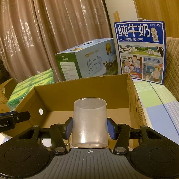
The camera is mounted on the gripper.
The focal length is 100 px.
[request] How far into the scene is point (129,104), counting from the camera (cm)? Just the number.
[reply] 31.3
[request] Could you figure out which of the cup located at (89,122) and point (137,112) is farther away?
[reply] point (137,112)
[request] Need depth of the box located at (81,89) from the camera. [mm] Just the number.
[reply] 316
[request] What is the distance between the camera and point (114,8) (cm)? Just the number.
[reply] 68.4
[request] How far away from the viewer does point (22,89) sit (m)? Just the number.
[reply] 0.450
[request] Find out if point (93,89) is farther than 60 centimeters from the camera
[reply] no
